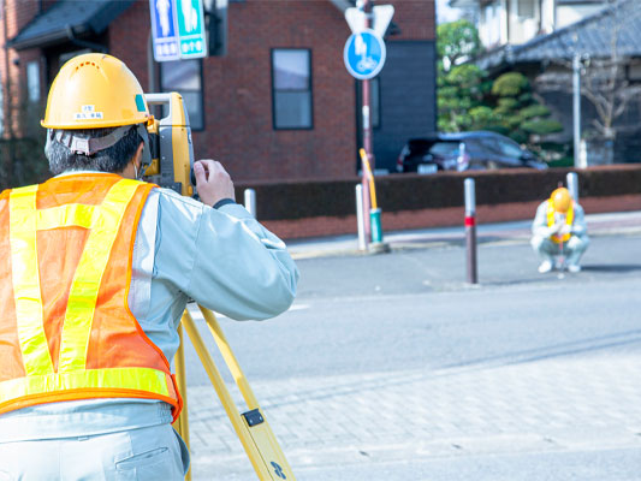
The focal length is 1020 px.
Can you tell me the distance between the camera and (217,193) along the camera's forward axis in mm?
2728

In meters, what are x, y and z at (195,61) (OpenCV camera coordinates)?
(-2.58, -3.68, 21.09)

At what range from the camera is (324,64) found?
22.2m

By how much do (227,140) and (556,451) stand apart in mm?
16777

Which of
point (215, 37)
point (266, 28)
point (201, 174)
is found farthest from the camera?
point (266, 28)

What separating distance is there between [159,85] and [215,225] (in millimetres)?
18829

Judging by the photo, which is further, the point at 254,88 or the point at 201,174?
the point at 254,88

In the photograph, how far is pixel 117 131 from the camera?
249cm

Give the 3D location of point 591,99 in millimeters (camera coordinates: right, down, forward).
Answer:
(9395, -4907, 35647)

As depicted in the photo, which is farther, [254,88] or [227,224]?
[254,88]

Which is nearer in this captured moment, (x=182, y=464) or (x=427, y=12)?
(x=182, y=464)

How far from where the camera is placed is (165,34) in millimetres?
11469

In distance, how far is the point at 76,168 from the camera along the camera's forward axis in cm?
249

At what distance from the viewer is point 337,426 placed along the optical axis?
6.05 meters

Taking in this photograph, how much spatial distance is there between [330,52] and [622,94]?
15582 millimetres

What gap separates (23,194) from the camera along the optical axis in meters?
2.45

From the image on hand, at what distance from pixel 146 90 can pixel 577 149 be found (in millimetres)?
14447

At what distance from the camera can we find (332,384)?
7247mm

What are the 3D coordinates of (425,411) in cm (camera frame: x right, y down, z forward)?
(64, 105, 631)

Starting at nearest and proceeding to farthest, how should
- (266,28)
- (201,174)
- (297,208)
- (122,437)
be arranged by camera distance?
1. (122,437)
2. (201,174)
3. (297,208)
4. (266,28)

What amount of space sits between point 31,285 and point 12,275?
62 millimetres

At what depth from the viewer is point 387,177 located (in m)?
19.1

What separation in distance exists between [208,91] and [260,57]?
1.34m
